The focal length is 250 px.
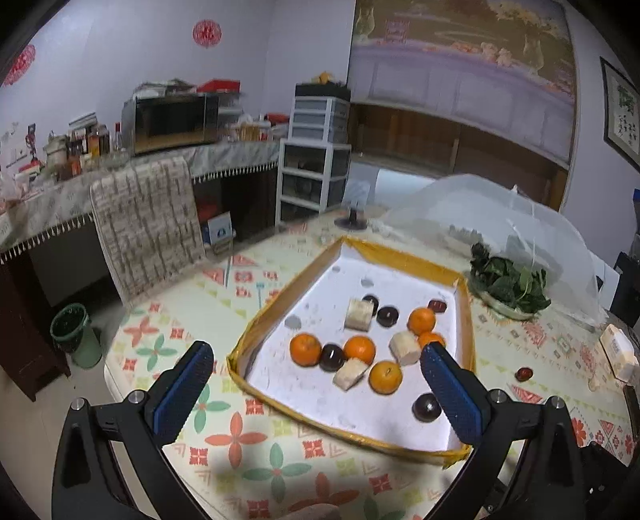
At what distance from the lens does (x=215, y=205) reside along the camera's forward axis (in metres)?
1.40

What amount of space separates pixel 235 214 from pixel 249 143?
2.361 ft

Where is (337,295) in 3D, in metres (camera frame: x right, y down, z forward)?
(0.028, 0.035, 0.349)

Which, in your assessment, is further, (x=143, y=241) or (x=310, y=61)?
(x=310, y=61)

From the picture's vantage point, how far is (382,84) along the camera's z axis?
1.20 metres

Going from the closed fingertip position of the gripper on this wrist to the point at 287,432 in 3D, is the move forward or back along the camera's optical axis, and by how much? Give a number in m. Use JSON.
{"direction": "forward", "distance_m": 0.049}

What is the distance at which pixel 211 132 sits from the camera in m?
1.10

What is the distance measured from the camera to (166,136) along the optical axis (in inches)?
34.75

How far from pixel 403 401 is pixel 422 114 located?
1700 millimetres

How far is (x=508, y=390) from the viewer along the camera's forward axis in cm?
21.4

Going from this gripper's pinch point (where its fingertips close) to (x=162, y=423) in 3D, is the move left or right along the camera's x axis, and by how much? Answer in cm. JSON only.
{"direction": "left", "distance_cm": 4.9}

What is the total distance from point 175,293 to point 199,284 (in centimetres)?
4.0

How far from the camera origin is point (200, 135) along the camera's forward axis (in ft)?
3.43

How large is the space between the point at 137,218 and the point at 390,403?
2.809ft

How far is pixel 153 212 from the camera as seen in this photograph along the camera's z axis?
69.5 centimetres

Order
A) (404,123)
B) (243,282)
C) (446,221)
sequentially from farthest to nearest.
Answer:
(404,123), (446,221), (243,282)

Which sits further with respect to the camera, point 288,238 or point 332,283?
point 288,238

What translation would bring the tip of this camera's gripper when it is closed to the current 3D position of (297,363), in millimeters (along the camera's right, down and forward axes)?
(-21, 61, 112)

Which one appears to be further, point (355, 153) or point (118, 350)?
point (355, 153)

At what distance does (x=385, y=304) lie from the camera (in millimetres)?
342

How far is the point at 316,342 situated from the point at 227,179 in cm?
189.0

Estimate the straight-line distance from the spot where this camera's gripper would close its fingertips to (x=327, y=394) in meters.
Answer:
0.12

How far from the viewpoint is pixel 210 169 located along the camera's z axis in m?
1.14

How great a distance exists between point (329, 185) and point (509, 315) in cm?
129.6

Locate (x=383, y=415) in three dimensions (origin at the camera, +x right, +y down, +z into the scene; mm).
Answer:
(61, 136, 197)

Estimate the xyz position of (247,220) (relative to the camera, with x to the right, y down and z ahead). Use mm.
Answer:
(-543, -396, 1833)

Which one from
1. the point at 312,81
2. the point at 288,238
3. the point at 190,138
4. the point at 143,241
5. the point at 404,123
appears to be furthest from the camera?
the point at 404,123
